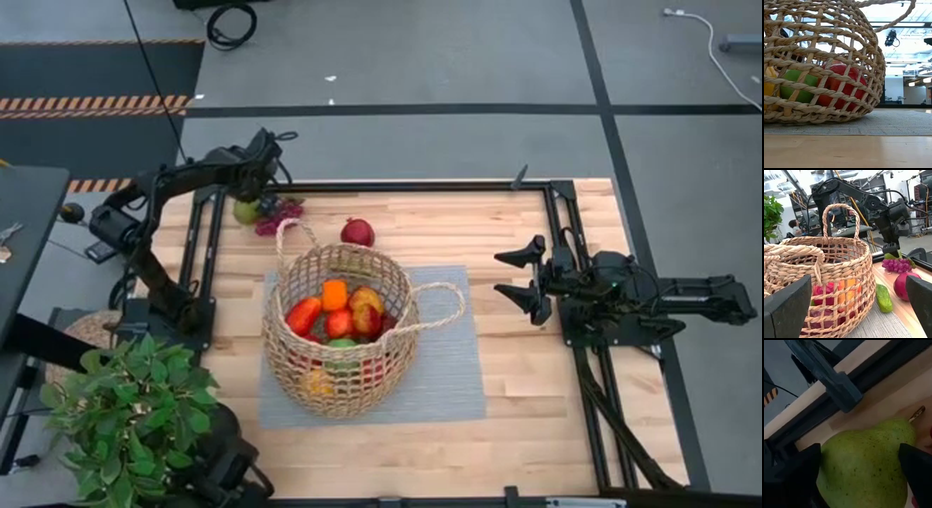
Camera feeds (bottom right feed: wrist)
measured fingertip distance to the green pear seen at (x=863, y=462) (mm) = 17
